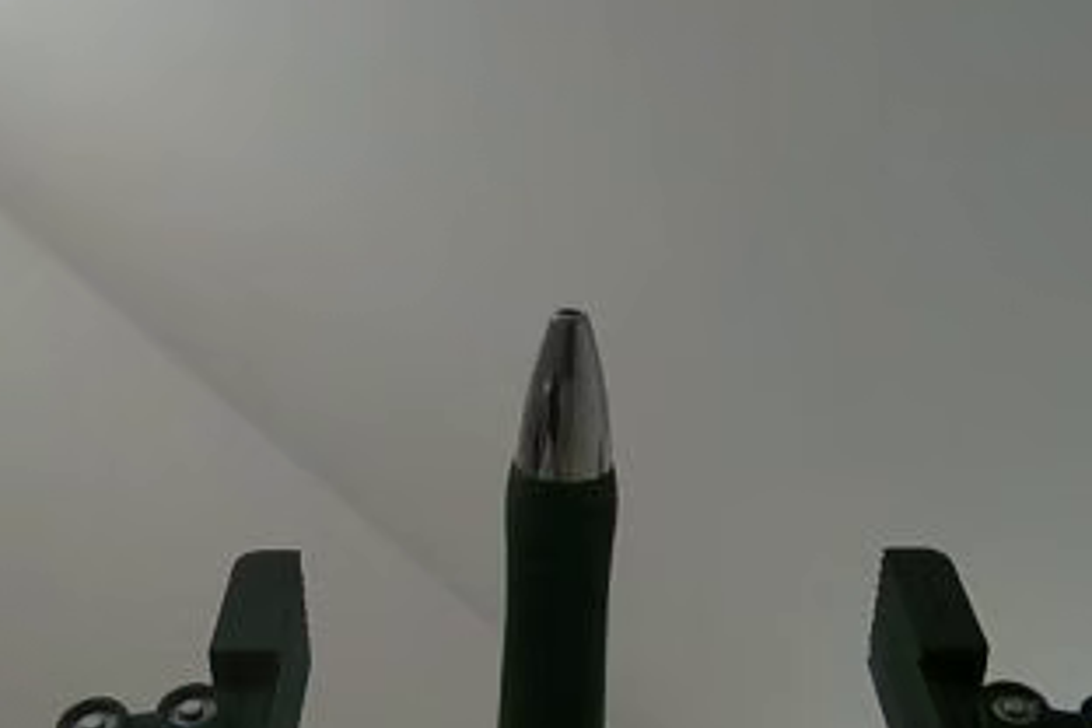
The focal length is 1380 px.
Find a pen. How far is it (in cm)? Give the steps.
Location: (565, 582)
Opposite edges: (506, 575), (611, 579)
Size in pixels = √((611 − 506)² + (579 − 575)²) = 105 px
Physical size ≈ 1.1 cm
Depth = focal length × physical size ÷ size in pixels = 1380 × 1.1 ÷ 105 = 14.5 cm
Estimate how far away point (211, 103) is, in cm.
68.3
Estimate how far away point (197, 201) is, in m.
0.770
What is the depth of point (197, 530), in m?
0.869
